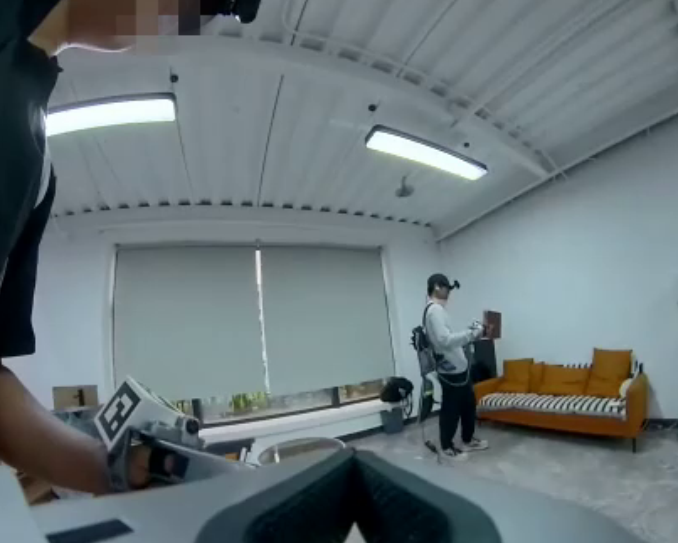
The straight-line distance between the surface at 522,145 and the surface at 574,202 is 0.9 meters.
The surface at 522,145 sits 2.1 meters from the camera.
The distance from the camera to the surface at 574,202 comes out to 2.1 meters.
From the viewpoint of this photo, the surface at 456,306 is 3.6 meters away.
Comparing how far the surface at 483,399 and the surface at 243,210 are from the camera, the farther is the surface at 243,210.
